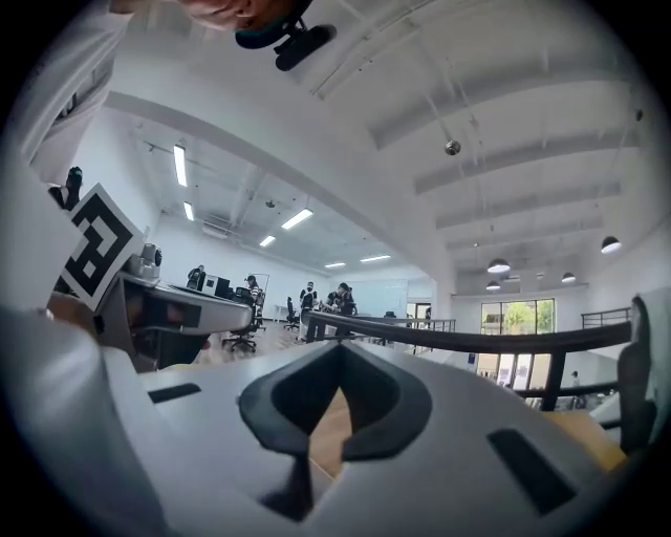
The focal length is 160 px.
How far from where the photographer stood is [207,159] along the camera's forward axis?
2.245 m

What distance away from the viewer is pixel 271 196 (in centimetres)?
362.0

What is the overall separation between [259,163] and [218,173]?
272.2 centimetres

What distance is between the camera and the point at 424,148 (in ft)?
6.892

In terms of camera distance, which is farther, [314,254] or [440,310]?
[314,254]

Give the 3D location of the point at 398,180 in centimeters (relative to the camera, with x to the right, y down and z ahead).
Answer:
(106.3, -152.1, 257.0)

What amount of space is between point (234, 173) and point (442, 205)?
4731mm

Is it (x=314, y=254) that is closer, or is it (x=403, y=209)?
(x=403, y=209)

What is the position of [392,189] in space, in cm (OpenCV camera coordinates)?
(85.2, -122.9, 235.8)

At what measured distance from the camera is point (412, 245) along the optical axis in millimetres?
2701

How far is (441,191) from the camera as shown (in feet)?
9.279

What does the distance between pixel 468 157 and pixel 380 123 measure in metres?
1.679

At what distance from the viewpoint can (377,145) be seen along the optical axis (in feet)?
6.946

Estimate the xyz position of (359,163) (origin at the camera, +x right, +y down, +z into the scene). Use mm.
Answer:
(243, -1313, 1825)

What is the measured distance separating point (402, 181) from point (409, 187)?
31.9 centimetres

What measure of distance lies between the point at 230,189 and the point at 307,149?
10.197 ft

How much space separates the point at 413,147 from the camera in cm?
212.9

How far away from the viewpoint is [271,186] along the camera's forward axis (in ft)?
10.653

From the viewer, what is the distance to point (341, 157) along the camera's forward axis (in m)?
1.609

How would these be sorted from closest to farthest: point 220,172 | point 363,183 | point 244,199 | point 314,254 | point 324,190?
1. point 324,190
2. point 363,183
3. point 220,172
4. point 244,199
5. point 314,254

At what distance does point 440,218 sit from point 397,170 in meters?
2.024

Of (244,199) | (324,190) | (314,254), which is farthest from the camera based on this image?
(314,254)

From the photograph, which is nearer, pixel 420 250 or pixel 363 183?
pixel 363 183
